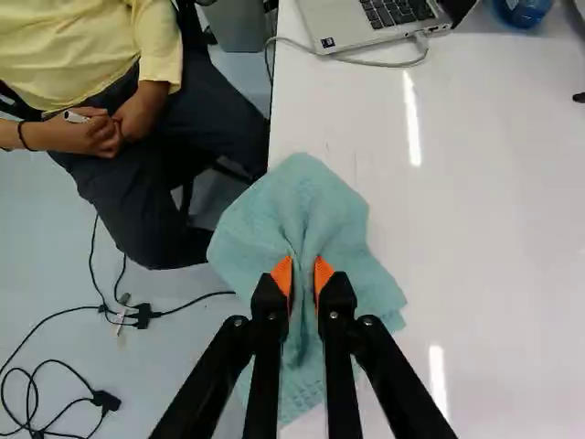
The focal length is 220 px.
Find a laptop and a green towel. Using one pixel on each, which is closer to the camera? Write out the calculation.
Laptop: at (340, 25), depth ~ 33.5 cm
Green towel: at (260, 229), depth ~ 18.6 cm
Depths: 18.6 < 33.5
Closer: green towel
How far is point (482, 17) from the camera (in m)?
0.345
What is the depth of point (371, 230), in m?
0.263
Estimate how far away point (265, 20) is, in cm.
123.0
